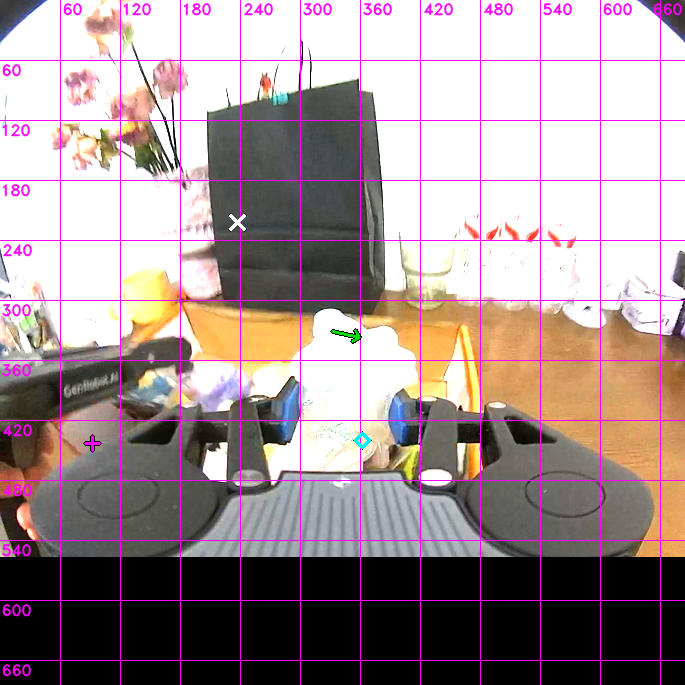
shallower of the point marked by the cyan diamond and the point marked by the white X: The point marked by the cyan diamond
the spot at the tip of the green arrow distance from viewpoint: 137 millimetres
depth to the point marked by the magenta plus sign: 245 millimetres
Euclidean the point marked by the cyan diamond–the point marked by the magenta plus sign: 325 millimetres
